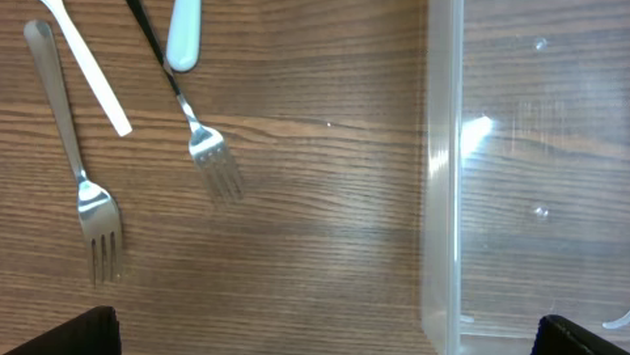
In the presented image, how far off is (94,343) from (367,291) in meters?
0.216

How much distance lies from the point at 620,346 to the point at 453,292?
176mm

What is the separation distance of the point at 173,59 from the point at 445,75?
0.623ft

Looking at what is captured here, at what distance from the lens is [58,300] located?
28.2 cm

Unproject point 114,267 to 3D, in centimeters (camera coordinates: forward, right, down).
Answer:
(28.4, -13.2, 6.0)

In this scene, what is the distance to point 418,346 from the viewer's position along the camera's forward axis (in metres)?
0.279

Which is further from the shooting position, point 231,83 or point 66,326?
point 231,83

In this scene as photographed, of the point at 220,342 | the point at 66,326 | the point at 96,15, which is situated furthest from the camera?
the point at 96,15

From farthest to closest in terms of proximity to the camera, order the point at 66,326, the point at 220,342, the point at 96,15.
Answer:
1. the point at 96,15
2. the point at 220,342
3. the point at 66,326

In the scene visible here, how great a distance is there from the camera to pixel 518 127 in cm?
29.4

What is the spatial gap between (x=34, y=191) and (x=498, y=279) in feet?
1.043

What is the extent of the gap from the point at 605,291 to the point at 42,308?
1.239 ft

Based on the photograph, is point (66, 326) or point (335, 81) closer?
point (66, 326)

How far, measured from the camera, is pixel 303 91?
29.7cm

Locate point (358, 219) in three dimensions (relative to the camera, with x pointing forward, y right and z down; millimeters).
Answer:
(288, 29, 28)

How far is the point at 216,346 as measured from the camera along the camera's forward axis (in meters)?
0.279

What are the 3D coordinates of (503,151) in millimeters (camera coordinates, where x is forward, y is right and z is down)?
(292, 132, -18)

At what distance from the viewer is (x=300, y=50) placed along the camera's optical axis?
0.984 feet

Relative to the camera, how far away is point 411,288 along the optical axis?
28.3 centimetres

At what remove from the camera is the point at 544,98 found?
0.972ft

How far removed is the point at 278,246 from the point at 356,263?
0.054 metres

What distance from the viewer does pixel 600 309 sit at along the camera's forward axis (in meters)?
0.281

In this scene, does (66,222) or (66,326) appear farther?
(66,222)
